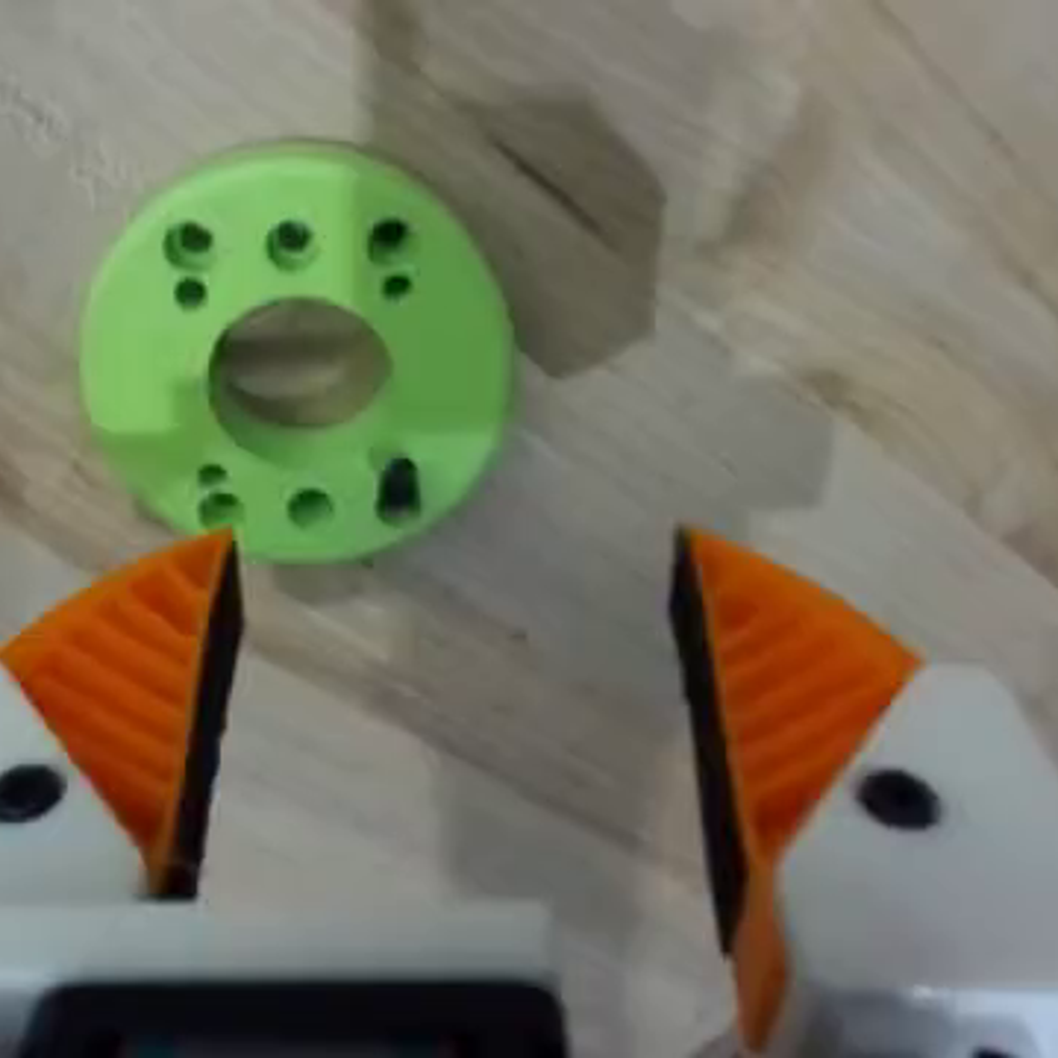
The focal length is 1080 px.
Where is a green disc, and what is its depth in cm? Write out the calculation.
Location: (298, 224)
Opposite edges: (83, 352), (509, 352)
Size in pixels = 509 - 83 = 426 px
Actual size ≈ 8.5 cm
Distance from the camera = focal length * actual size / size in pixels = 1080 * 8.5 / 426 = 21.5 cm
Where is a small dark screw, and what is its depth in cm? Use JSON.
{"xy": [886, 789], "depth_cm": 11.6}
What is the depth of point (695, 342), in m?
0.242
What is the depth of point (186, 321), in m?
0.210
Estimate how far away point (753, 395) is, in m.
0.250
